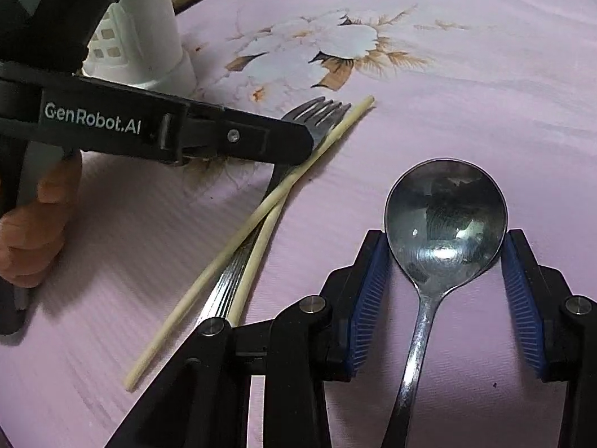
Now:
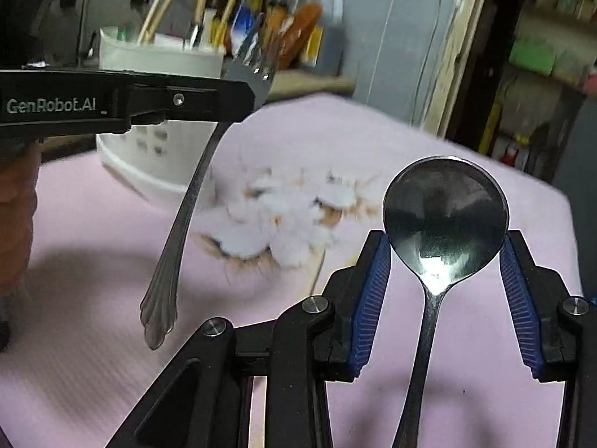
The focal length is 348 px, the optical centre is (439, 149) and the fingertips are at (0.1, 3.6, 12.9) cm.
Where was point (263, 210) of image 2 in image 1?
[244, 83]
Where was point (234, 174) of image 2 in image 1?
[225, 47]
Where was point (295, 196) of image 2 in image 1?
[292, 55]
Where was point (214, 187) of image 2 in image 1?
[194, 73]
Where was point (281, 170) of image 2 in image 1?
[284, 26]
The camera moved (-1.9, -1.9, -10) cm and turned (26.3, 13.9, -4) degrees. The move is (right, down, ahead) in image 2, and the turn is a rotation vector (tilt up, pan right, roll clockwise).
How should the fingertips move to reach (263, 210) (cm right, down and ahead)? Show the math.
In image 1: (244, 83)
Lens distortion: large, but it mostly cancels out here
Without the rotation = (244, 83) rotated by (-26.3, -13.9, 4) degrees = (109, 230)
Disparity in x = 109 − 263 = -154 px
Pixels from centre = 109 − 439 = -330 px
Depth = (focal length × move right − pixels from centre × move ahead) / disparity = (348 × (-1.9) − (-330) × (-10)) / (-154) = (-661.2 − 3300) / (-154) = -3961.2 / (-154) = 25.7 cm
Right of the camera ≈ -14.6 cm
Down from the camera ≈ 5.0 cm
Offset = (right, down, depth) − fingertips = (-14.6, 5.0, 25.7) − (0.1, 3.6, 12.9) = (-14.7, 1.4, 12.8) cm
Between the fingers? no
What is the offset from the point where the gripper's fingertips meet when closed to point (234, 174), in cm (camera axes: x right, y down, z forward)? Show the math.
In image 1: (225, 47)
Lens distortion: large, but it mostly cancels out here
Without the rotation = (225, 47) rotated by (-26.3, -13.9, 4) degrees = (102, 186)
Disparity in x = 102 − 234 = -132 px
Pixels from centre = 102 − 439 = -337 px
Depth = (focal length × move right − pixels from centre × move ahead) / disparity = (348 × (-1.9) − (-337) × (-10)) / (-132) = (-661.2 − 3370) / (-132) = -4031.2 / (-132) = 30.5 cm
Right of the camera ≈ -20.6 cm
Down from the camera ≈ 2.5 cm
Offset = (right, down, depth) − fingertips = (-20.6, 2.5, 30.5) − (0.1, 3.6, 12.9) = (-20.7, -1.1, 17.6) cm
Between the fingers? no
